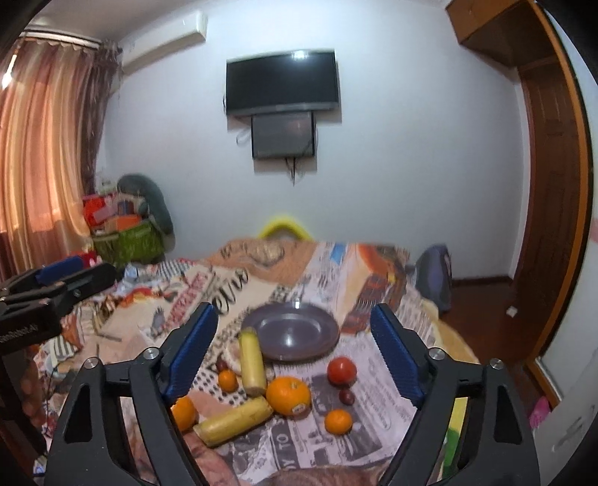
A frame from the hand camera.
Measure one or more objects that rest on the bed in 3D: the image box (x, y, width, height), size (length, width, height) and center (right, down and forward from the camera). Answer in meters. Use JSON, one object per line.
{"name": "orange fruit", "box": [324, 409, 29, 26], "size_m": [0.033, 0.031, 0.023], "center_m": [0.053, 0.238, 0.233]}
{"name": "orange fruit", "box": [266, 376, 45, 40], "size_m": [0.057, 0.050, 0.042], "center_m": [-0.013, 0.216, 0.266]}
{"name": "orange fruit", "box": [218, 369, 20, 24], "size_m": [0.028, 0.027, 0.024], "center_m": [-0.107, 0.215, 0.296]}
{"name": "red tomato", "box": [327, 356, 30, 30], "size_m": [0.045, 0.029, 0.035], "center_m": [0.068, 0.203, 0.316]}

